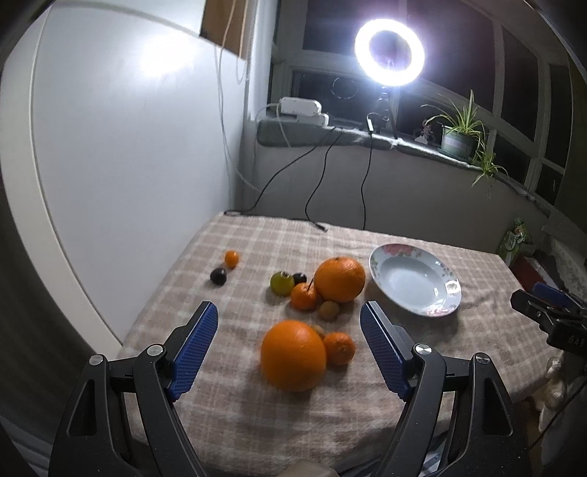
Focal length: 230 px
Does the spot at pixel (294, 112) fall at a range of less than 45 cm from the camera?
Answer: no
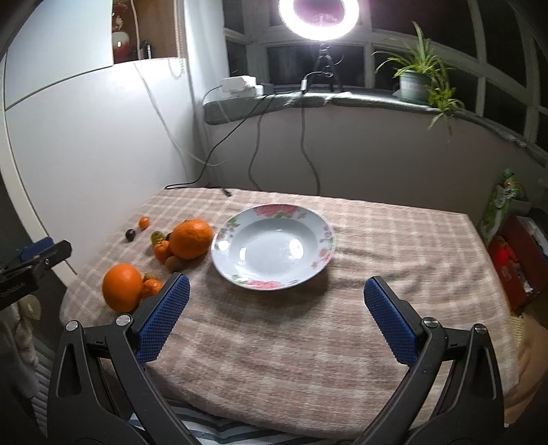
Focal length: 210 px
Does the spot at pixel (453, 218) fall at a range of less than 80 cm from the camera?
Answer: yes
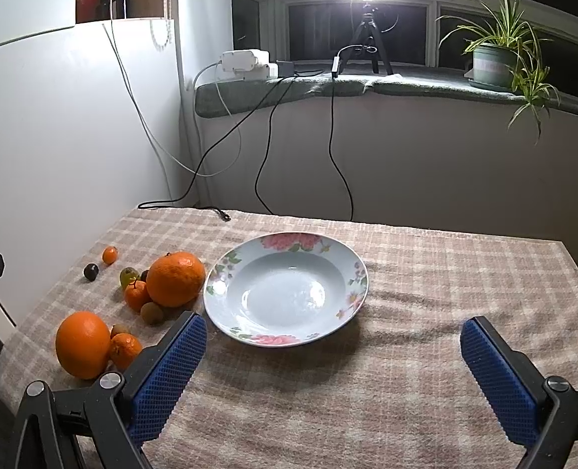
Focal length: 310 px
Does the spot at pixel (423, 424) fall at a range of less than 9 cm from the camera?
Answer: no
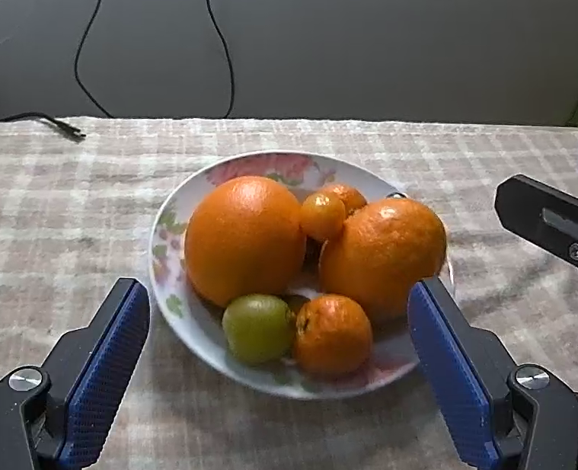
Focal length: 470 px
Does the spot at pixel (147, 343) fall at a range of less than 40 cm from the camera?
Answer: yes
